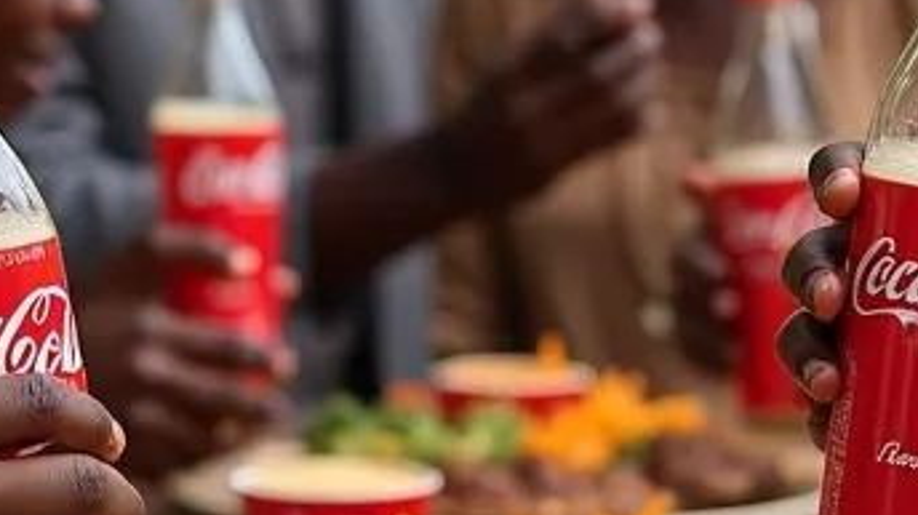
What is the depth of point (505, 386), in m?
4.95
